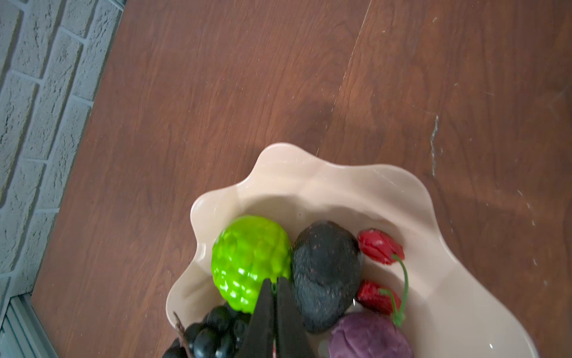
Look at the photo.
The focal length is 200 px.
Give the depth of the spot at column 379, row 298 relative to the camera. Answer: 153 millimeters
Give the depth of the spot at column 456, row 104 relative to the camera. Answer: 180 millimeters
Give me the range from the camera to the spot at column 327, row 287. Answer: 148 millimeters
